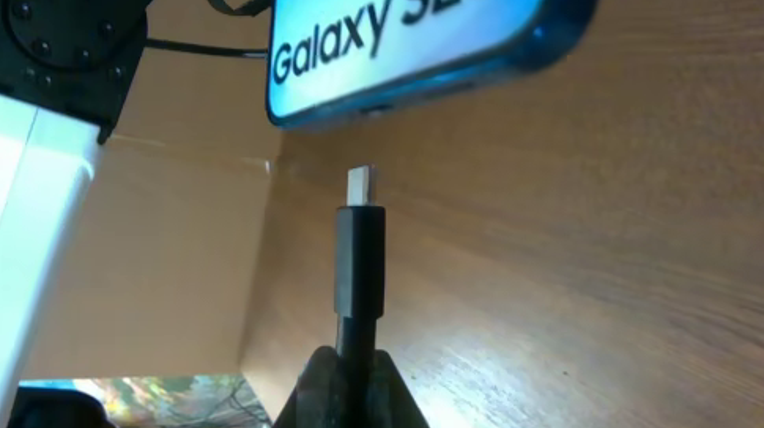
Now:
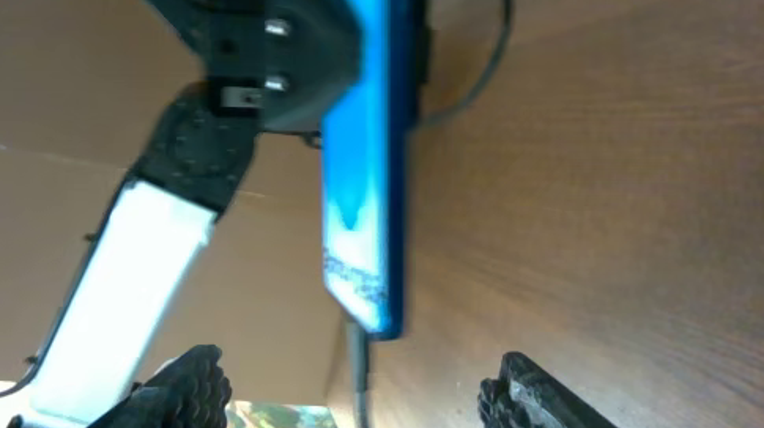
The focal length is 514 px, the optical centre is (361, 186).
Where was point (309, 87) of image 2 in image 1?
moved
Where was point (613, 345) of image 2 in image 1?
[613, 303]
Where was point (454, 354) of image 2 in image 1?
[405, 316]
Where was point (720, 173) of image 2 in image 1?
[754, 113]
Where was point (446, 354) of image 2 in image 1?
[394, 316]
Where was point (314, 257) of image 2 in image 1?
[224, 212]
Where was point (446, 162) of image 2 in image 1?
hidden
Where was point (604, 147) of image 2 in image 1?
[598, 85]
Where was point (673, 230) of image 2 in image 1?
[691, 177]
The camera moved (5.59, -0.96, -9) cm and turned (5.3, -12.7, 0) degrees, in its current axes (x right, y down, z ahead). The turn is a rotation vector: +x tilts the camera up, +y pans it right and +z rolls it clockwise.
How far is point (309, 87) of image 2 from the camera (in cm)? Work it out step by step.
Same point in image 1: it moved, so can't triangulate
Estimated depth ≈ 16.8 cm
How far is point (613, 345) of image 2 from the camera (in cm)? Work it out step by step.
Same point in image 1: (613, 303)
Lens distortion: small
With the camera's turn undone = (613, 303) rotated by (-5.3, 12.7, 0) degrees = (785, 377)
Shift in x = 785 − 613 = 172 px
Pixels from centre = 785 − 361 = 424 px
Depth = (focal length × move right − pixels from centre × move ahead) ÷ shift = (514 × 5.59 − 424 × (-9)) ÷ 172 = (2873.26 − (-3816)) ÷ 172 = 6689.26 ÷ 172 = 38.9 cm
